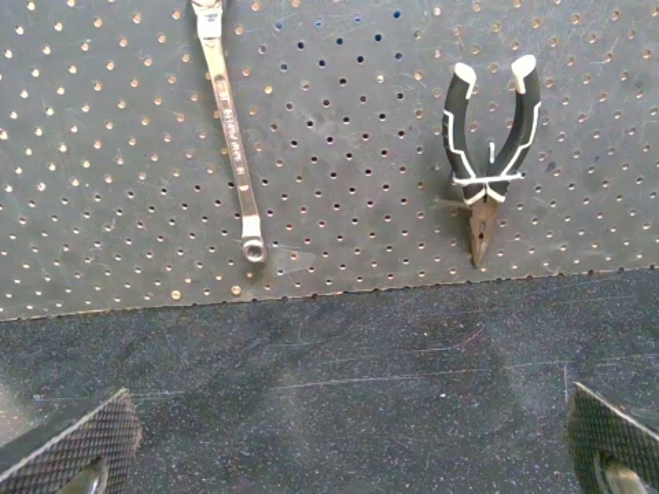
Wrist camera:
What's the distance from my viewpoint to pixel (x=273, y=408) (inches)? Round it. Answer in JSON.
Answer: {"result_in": 11}
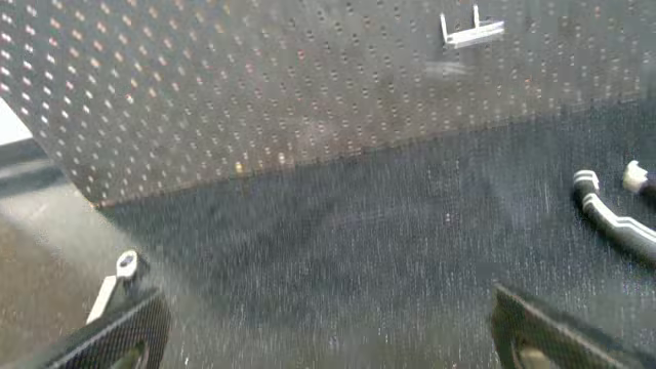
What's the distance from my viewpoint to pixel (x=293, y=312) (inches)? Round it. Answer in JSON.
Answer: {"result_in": 10}
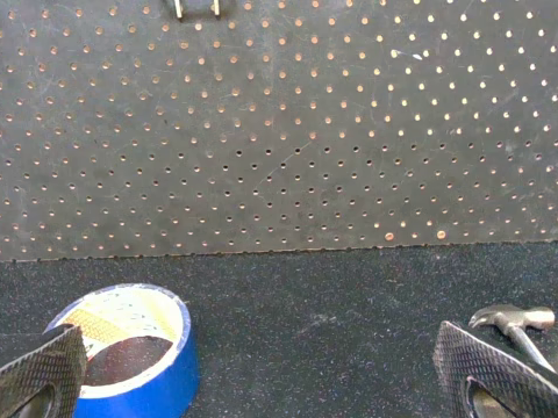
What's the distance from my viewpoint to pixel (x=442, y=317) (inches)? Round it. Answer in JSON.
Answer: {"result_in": 12}
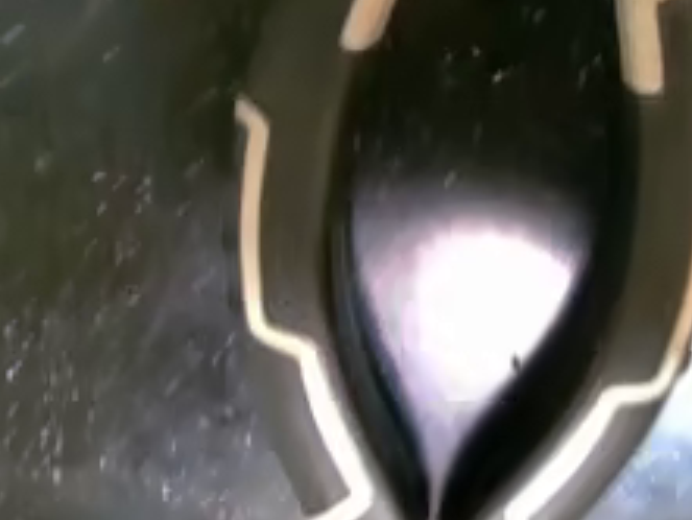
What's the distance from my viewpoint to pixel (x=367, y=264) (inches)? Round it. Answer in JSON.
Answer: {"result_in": 5}
